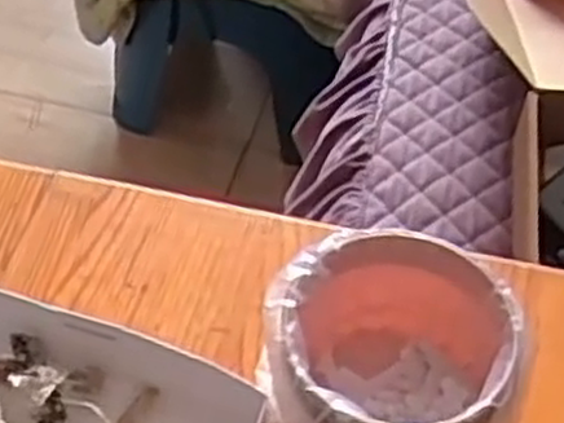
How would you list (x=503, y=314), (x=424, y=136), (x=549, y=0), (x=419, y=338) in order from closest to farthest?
(x=503, y=314), (x=419, y=338), (x=424, y=136), (x=549, y=0)

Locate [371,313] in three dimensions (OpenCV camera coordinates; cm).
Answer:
(5.2, 5.9, 57.0)

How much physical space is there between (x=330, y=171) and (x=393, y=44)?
17.2cm

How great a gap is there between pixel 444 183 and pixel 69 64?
872 millimetres

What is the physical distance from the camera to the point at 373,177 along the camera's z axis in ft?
2.603

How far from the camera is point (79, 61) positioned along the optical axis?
149.3cm

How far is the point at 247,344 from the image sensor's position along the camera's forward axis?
1.850 ft

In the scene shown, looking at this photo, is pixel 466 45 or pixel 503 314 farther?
pixel 466 45

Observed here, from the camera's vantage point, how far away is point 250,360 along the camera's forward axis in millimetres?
556

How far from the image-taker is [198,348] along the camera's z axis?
0.562 metres

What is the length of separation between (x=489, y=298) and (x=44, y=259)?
26.5 centimetres

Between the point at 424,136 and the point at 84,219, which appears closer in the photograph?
the point at 84,219

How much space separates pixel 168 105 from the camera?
1392mm

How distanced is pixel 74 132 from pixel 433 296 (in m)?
0.993

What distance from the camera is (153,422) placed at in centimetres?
52.7

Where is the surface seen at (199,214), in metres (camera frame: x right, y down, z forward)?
(-0.052, 0.001, 0.622)

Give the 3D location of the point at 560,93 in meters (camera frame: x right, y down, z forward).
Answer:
(0.204, -0.086, 0.701)

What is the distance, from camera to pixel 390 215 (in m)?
0.763

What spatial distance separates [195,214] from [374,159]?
0.233 metres

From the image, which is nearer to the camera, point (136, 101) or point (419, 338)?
point (419, 338)

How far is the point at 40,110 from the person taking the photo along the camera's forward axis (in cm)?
143.2

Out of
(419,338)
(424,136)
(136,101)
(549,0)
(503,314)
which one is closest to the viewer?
(503,314)

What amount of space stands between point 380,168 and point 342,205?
0.047 m
